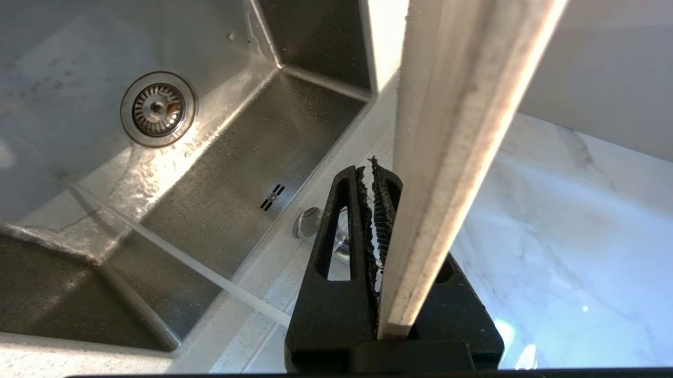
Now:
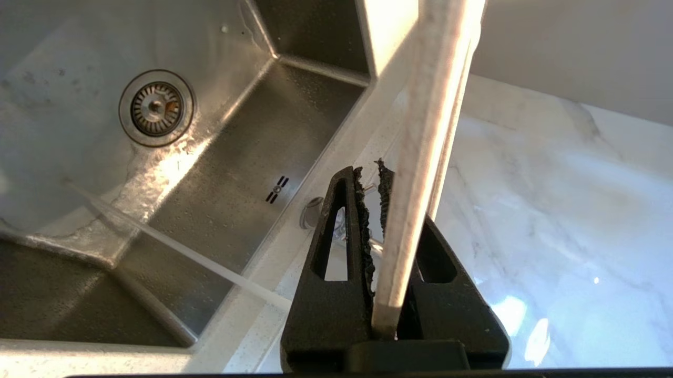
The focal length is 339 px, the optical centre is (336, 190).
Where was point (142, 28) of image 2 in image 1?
[151, 30]
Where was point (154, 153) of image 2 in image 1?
[152, 153]
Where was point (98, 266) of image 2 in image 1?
[85, 263]
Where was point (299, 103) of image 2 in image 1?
[300, 113]
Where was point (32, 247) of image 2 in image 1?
[19, 239]
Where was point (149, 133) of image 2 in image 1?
[148, 133]
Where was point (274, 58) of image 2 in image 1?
[278, 67]
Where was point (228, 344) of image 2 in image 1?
[212, 351]
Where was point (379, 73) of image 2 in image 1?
[380, 89]
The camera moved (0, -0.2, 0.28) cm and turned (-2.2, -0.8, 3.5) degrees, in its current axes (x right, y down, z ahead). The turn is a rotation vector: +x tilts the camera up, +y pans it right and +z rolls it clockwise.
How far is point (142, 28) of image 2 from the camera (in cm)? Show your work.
Match in image 1: (151, 30)
Lens distortion: small
With the camera's turn undone = (151, 30) rotated by (2.2, 0.8, -3.5) degrees = (144, 27)
Shift in x = 144 − 142 = 2 px, too small to triangulate
Depth by eye ≈ 43.9 cm
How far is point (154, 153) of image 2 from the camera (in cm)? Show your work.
Match in image 1: (152, 153)
Lens distortion: small
With the camera's turn undone = (152, 153) rotated by (2.2, 0.8, -3.5) degrees = (155, 151)
Shift in y = 151 − 153 = -2 px, too small to triangulate
Depth by eye ≈ 52.0 cm
